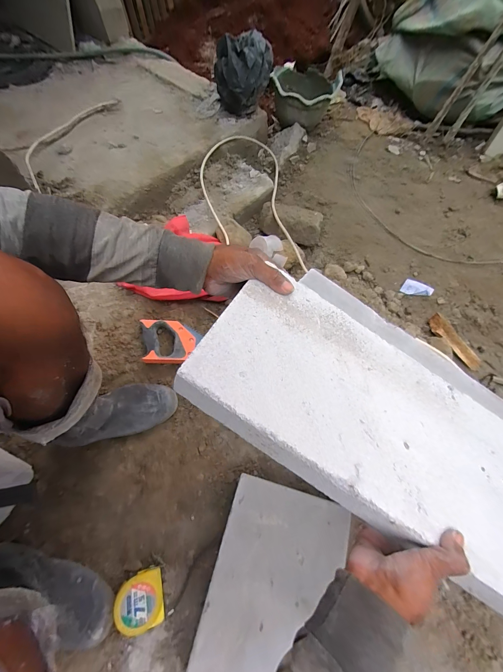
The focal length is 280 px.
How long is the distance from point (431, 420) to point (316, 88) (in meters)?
1.35

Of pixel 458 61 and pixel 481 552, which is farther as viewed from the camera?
pixel 458 61

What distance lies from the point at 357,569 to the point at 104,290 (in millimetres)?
772

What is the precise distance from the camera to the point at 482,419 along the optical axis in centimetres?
36.9

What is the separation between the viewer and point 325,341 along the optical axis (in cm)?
35.0

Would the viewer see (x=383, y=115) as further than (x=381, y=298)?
Yes

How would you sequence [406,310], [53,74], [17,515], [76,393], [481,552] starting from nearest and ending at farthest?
[481,552]
[76,393]
[17,515]
[406,310]
[53,74]

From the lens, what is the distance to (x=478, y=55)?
0.87m

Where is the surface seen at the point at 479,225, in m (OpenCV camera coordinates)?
(0.747, -0.361, 0.913)

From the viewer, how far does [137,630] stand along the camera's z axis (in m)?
0.43

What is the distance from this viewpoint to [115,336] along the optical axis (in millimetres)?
699

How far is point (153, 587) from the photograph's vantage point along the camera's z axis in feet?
1.52

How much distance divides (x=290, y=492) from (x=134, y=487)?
1.014ft

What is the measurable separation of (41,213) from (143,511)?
0.53 meters

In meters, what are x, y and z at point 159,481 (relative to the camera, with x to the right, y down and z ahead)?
(-0.188, 0.298, 0.572)

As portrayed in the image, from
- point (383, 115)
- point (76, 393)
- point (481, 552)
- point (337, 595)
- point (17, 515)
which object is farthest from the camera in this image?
point (383, 115)

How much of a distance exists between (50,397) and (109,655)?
465mm

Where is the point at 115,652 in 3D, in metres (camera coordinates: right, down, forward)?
(-0.220, 0.511, 0.450)

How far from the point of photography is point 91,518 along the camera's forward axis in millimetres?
521

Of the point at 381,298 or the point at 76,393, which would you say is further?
the point at 381,298

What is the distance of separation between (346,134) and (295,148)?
0.737 ft

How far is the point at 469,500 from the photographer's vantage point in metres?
0.32

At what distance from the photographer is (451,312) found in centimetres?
80.5
